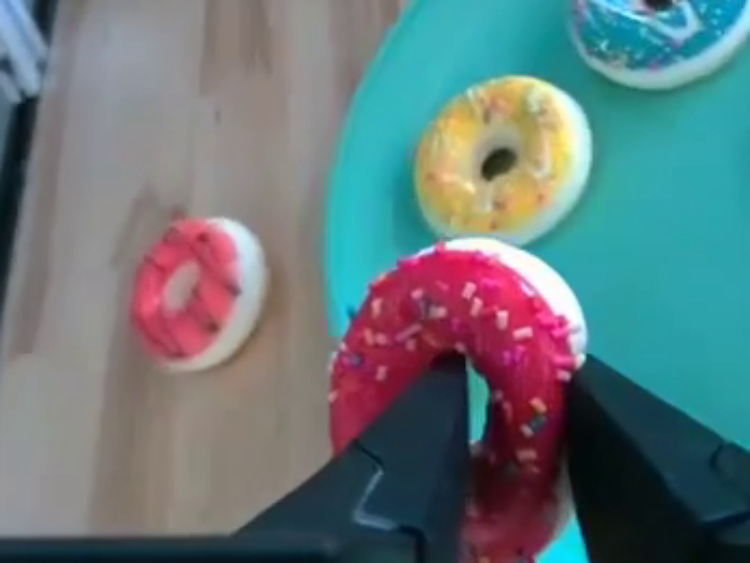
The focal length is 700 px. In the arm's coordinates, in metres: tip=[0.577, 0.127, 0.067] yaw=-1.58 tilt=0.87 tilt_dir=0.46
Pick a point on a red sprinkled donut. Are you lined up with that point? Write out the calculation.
Red sprinkled donut: at (464, 389)
Spot straight below the gripper: (530, 397)
Gap right in the image ≈ -0.001 m
Gap up in the image ≈ -0.003 m
Image right, in the arm's axes = (cos(yaw), sin(yaw)) = (cos(-1.58), sin(-1.58)) = (-0.009, -1.000)
Image up, in the arm's axes = (-sin(yaw), cos(yaw)) = (1.000, -0.009)
Move = gap right * image right + gap up * image up = -0.001 * (-0.009, -1.000) + (-0.003) * (1.000, -0.009) = (-0.003, 0.001) m
New position = tip + move = (0.577, 0.127) + (-0.003, 0.001) = (0.574, 0.128) m
Distance to move = sqrt((-0.003)^2 + 0.001^2) = 0.003 m
Lined up (within 0.02 m)? 0.003 < 0.02, so yes
